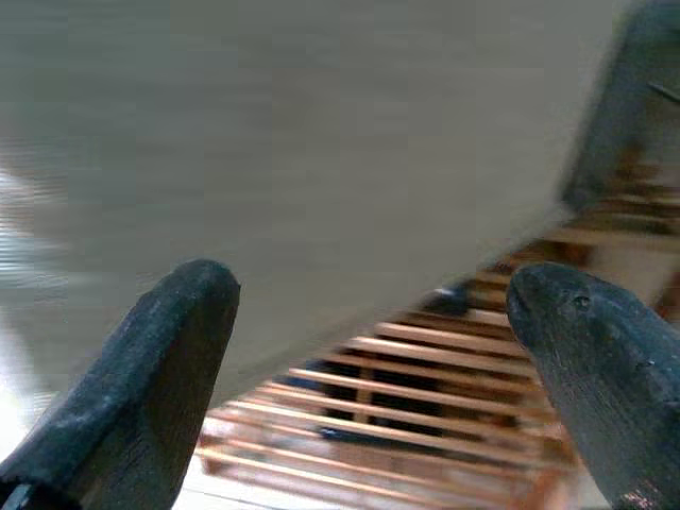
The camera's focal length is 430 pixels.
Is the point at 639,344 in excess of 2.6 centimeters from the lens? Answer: yes
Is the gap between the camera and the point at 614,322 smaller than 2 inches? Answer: no
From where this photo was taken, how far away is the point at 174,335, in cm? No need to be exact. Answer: approximately 7 centimeters
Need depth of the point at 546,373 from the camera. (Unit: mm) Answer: approximately 90 millimeters
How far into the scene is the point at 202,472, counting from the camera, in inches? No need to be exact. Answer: approximately 33 inches
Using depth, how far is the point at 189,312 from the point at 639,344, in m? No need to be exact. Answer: approximately 0.07 meters
